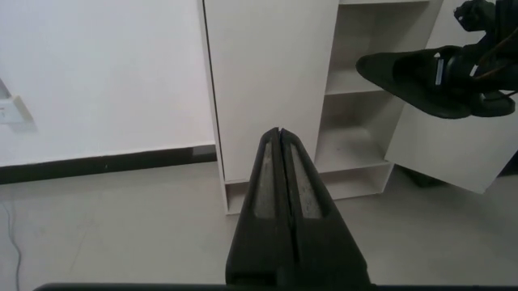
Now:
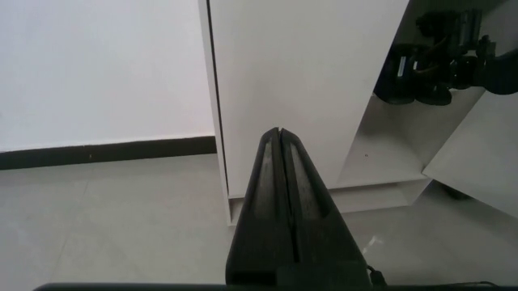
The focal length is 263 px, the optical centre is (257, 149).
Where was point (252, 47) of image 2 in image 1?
[239, 55]
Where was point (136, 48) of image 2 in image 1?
[151, 73]
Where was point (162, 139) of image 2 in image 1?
[168, 149]
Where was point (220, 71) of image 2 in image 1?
[218, 72]
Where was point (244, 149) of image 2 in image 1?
[237, 135]
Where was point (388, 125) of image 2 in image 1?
[354, 127]
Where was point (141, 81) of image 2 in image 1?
[153, 98]
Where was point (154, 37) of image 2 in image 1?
[165, 64]
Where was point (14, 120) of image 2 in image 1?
[47, 135]
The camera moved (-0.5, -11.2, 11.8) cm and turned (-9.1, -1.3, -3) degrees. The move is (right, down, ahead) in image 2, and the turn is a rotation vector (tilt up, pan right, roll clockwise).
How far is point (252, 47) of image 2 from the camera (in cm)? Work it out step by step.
In image 1: (239, 55)
Lens distortion: small
Without the rotation = (239, 55) rotated by (9.1, 1.3, 3) degrees = (250, 4)
Disparity in y = 4 - 47 = -43 px
Pixels from centre = 4 - 149 = -145 px
Depth = (focal length * move down - pixels from centre * move ahead) / disparity = (263 * (-11.2) - (-145) * 11.8) / (-43) = (-2945.6 - (-1711)) / (-43) = -1234.6 / (-43) = 28.7 cm
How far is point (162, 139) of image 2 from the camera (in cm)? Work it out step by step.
In image 1: (168, 149)
Lens distortion: small
Without the rotation = (168, 149) rotated by (9.1, 1.3, 3) degrees = (175, 102)
Disparity in y = 102 - 139 = -37 px
Pixels from centre = 102 - 149 = -47 px
Depth = (focal length * move down - pixels from centre * move ahead) / disparity = (263 * (-11.2) - (-47) * 11.8) / (-37) = (-2945.6 - (-554.6)) / (-37) = -2391 / (-37) = 64.6 cm
